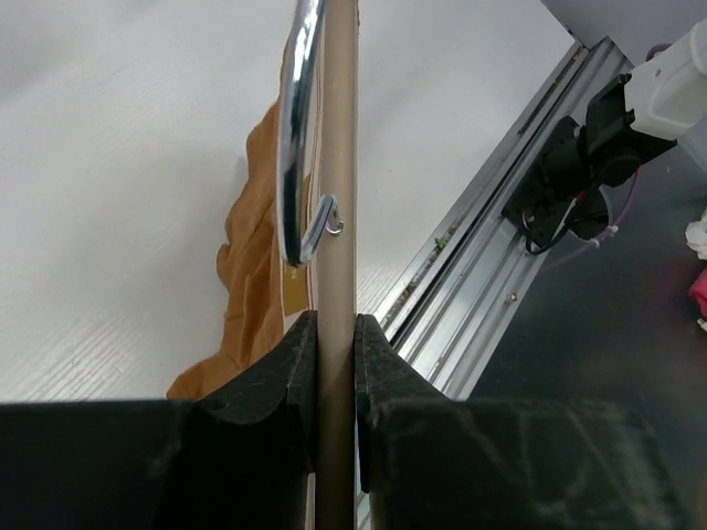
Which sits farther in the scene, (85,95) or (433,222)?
(433,222)

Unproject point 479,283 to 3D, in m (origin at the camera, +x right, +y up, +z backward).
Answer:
(0.135, -0.013, -0.473)

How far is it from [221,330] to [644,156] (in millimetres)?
442

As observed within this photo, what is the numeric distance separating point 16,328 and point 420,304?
13.24 inches

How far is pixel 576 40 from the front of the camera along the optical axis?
2.142 feet

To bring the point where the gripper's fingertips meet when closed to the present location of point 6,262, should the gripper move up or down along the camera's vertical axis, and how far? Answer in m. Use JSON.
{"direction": "up", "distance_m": 0.023}

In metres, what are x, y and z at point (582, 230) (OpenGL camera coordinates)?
(0.288, 0.052, -0.548)

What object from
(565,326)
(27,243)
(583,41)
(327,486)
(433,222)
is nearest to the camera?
(327,486)

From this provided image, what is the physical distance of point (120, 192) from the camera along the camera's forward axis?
353mm

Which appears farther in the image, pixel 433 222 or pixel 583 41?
pixel 583 41

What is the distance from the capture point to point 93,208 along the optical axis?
342 millimetres

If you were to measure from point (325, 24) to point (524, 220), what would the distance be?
430 millimetres

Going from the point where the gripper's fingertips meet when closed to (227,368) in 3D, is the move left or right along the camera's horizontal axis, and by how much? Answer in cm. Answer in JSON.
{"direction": "left", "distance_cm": 9.3}

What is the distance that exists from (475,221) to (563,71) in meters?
0.32

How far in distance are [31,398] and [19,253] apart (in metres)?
0.11

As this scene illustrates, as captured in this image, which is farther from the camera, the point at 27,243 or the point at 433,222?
the point at 433,222

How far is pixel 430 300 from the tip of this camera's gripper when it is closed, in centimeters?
30.7

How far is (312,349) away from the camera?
0.11 meters

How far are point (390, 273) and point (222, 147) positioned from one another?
199 mm

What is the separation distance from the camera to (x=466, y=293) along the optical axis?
46.3 cm

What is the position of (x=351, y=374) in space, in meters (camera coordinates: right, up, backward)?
(-0.001, -0.027, -0.114)

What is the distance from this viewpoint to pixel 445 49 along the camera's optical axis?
1.756ft

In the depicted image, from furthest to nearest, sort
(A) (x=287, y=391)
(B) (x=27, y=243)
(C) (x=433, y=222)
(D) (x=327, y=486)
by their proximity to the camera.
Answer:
(C) (x=433, y=222) > (B) (x=27, y=243) > (D) (x=327, y=486) > (A) (x=287, y=391)

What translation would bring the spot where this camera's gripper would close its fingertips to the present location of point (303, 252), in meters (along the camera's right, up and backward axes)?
(-0.008, 0.021, 0.041)

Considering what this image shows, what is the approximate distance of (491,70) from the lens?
56.0 centimetres

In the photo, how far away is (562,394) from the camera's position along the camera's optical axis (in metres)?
0.48

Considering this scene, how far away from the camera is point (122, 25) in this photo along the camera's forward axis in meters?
0.38
